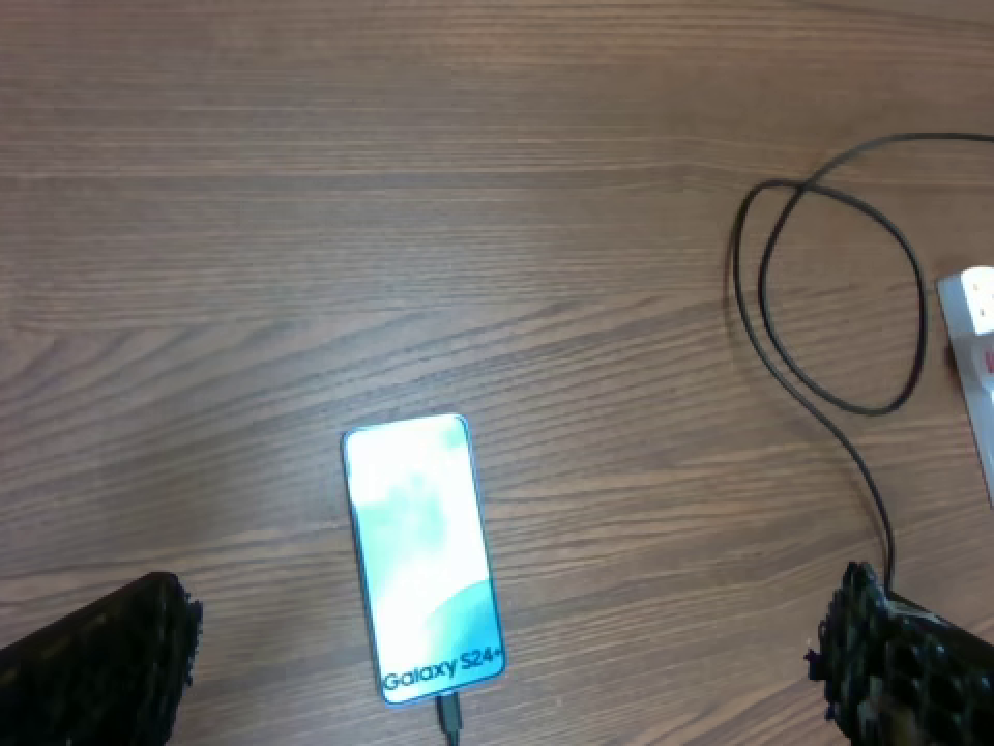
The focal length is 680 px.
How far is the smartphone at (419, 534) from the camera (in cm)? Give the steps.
Real span ≈ 15.9 cm
Edge pixels: (401, 421), (445, 691)
Apparent span = √((445 − 401)² + (691 − 421)²) = 274 px
Depth = focal length × real span / apparent span = 680 × 15.9 / 274 = 39.5 cm
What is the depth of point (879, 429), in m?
0.544
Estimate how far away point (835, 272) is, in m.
0.555
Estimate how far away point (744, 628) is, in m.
0.474
